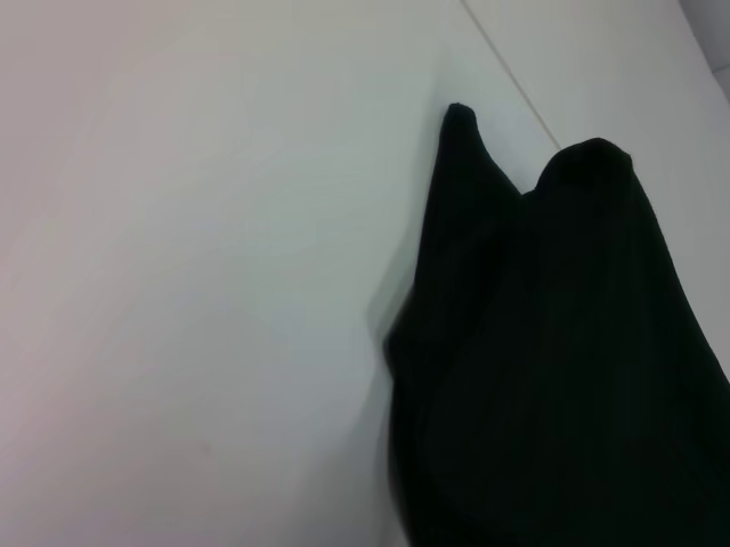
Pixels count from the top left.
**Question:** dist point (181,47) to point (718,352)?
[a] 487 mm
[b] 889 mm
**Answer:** [a] 487 mm

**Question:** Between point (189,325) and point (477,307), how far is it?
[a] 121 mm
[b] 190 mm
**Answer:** [a] 121 mm

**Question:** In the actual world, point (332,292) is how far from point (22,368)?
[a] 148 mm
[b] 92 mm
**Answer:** [b] 92 mm

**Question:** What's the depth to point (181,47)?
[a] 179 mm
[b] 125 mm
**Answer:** [a] 179 mm

